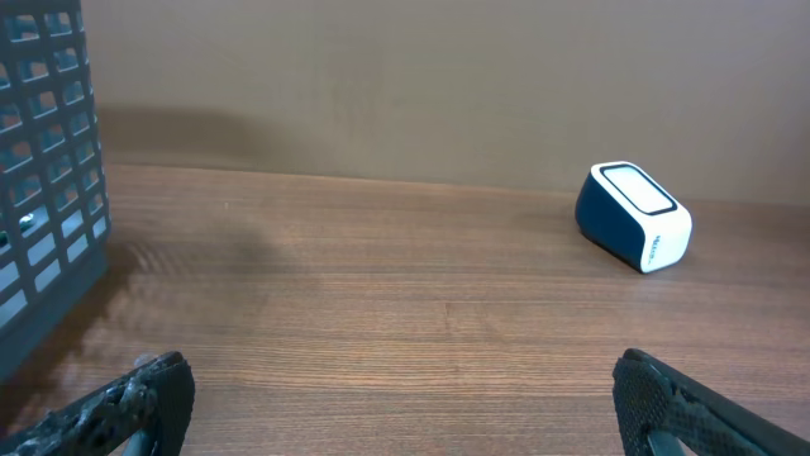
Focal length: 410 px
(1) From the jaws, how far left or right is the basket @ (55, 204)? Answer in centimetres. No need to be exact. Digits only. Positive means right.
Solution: -25
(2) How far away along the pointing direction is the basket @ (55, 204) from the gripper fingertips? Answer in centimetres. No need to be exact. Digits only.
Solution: 19
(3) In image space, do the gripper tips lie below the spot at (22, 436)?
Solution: no
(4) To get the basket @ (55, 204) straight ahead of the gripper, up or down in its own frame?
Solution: down
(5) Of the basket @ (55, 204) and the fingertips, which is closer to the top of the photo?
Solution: the basket @ (55, 204)
